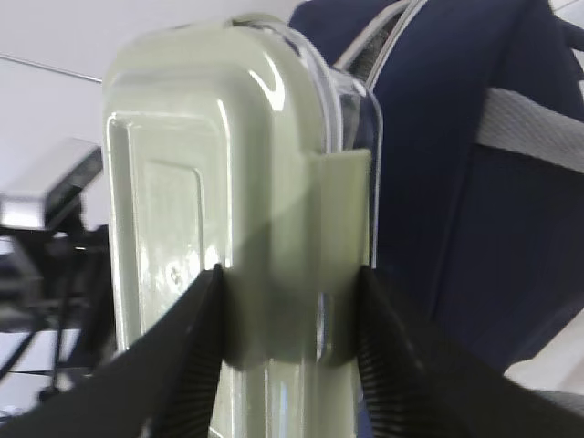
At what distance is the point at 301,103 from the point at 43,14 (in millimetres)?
717

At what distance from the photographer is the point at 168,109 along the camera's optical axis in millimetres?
113

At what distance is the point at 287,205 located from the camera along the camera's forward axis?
0.317 feet

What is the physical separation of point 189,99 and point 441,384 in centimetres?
8.0

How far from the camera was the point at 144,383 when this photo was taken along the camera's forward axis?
2.71 inches

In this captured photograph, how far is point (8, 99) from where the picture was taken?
681 mm

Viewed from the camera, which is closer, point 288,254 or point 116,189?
point 288,254

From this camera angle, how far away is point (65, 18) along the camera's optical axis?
0.66 metres

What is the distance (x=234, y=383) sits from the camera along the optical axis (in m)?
0.11

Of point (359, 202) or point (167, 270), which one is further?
point (167, 270)

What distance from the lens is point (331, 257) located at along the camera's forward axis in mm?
100

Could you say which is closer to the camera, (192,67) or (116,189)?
(192,67)

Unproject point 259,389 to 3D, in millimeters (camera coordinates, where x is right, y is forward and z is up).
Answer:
(-8, 108, -45)

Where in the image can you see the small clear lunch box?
(228, 182)

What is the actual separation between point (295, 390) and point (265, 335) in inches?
0.56

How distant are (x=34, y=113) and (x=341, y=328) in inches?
28.87

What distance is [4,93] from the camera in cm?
67.8

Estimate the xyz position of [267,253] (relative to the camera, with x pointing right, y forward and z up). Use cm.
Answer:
(-0.6, 10.1, -1.1)
